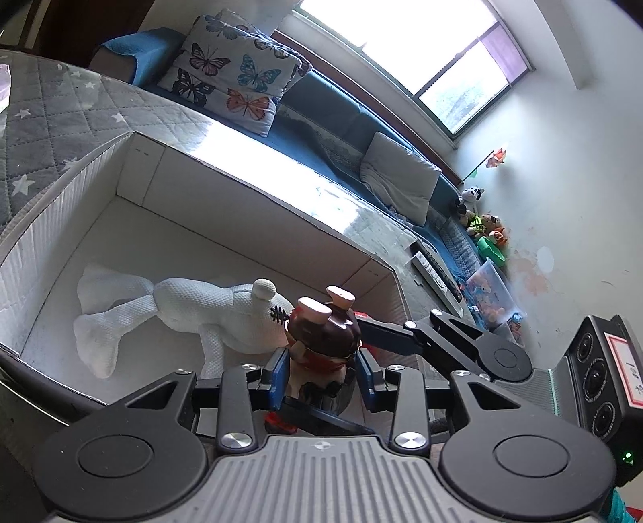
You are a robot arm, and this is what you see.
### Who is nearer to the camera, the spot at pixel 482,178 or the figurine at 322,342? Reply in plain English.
Should be the figurine at 322,342.

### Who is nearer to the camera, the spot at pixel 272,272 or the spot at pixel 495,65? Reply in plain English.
Should be the spot at pixel 272,272.

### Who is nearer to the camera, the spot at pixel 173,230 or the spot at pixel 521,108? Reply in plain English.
Should be the spot at pixel 173,230.

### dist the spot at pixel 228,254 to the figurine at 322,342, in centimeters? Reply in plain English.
Close to 15.5 cm.

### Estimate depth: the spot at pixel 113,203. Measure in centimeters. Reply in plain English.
Somewhere near 20.3 cm.

